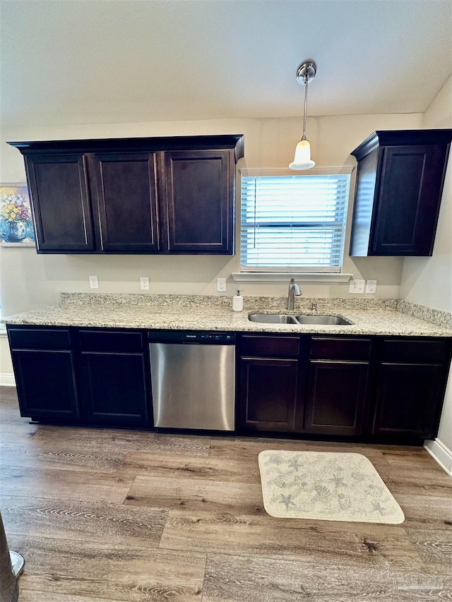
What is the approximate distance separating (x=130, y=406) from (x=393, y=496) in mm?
1969

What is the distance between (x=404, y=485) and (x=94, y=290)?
3027mm

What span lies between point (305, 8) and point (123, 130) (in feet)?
5.49

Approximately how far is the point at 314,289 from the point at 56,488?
251cm

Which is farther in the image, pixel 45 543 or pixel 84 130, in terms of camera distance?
pixel 84 130

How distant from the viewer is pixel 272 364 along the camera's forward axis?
2023mm

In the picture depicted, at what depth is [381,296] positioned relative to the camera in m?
2.48

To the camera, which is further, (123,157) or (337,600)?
(123,157)

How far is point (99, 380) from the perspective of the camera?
2.17 meters

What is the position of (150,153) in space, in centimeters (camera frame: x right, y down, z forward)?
(-60, -118, 208)

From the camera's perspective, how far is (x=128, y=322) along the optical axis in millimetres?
2045

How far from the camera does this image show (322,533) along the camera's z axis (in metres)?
1.41

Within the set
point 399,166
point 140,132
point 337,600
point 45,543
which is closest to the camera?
point 337,600

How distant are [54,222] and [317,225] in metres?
2.37

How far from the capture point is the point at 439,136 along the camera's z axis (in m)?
1.88

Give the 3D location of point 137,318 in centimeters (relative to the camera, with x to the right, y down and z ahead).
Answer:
(-73, 14, 213)

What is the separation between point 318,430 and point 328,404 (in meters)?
0.23

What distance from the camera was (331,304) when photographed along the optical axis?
2514 millimetres

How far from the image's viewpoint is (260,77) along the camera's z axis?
1983mm

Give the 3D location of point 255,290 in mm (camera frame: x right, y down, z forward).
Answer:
(288, -104, 2559)

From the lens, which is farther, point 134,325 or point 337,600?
point 134,325

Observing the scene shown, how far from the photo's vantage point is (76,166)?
84.8 inches

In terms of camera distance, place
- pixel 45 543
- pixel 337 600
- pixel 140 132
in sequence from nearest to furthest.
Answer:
pixel 337 600
pixel 45 543
pixel 140 132
